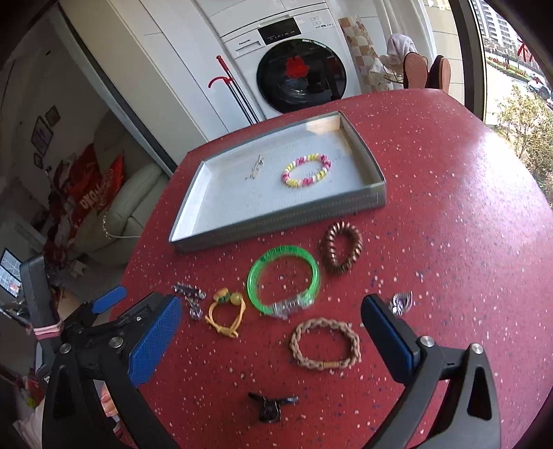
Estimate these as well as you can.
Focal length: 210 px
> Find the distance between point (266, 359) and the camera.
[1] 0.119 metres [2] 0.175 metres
[2]
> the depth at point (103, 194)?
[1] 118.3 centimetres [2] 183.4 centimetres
[1]
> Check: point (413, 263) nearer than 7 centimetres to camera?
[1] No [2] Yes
[1]
